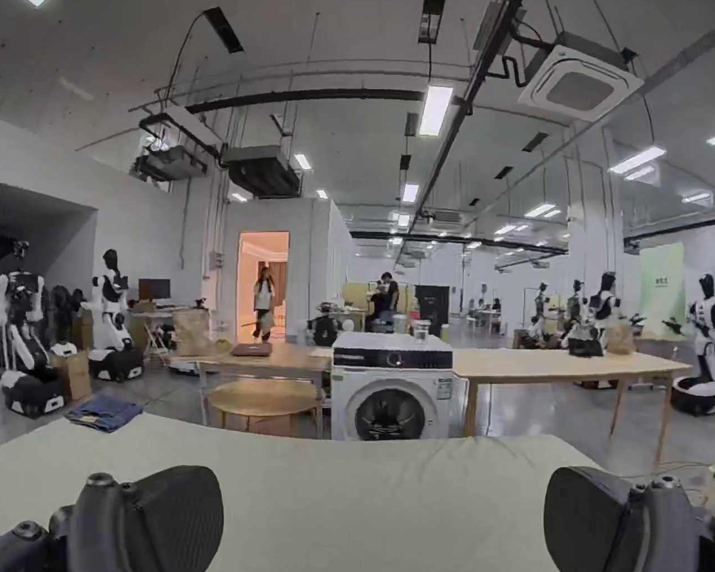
Where along the depth axis is the spot at <437, 170>, counting from the camera? Answer in a sentence. -> It's 20 ft away.
Camera-to-spot at <421, 472> range? Answer in a sentence. -> The depth is 3 ft.
What's the depth of the spot at <435, 374> in this frame? Tell me briefly. -> Around 5 ft.
distance the spot at <587, 393> and the spot at <223, 299>
Tell me briefly. -> Best guess: 22 ft.
How far are the spot at <421, 472> and the spot at <435, 374> from each other? Tell me briefly. -> About 2 ft.
How far does the camera sit from the spot at <223, 299>? Tell me briefly. -> 21 ft.
Is it the spot at <608, 465> or the spot at <587, 393> that's farther from the camera? Answer in a sentence. -> My answer is the spot at <587, 393>.
So how far is the spot at <437, 170> from the spot at <608, 465>? Tell me briefly. -> Somewhere around 19 ft.
